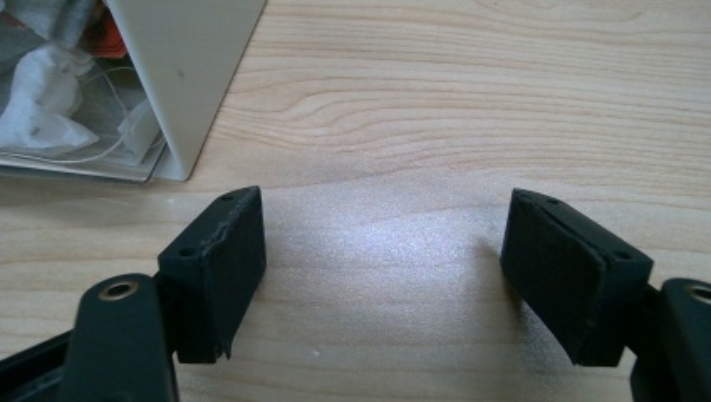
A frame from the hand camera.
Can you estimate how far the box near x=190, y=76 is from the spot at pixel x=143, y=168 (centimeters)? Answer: 3.1 cm.
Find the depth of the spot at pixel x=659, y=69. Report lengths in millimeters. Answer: 143 mm.
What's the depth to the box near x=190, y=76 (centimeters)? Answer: 10.9 cm.
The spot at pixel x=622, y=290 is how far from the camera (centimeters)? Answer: 6.1 cm.
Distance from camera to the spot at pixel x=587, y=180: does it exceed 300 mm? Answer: No.
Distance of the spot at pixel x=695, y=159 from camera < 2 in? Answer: No.
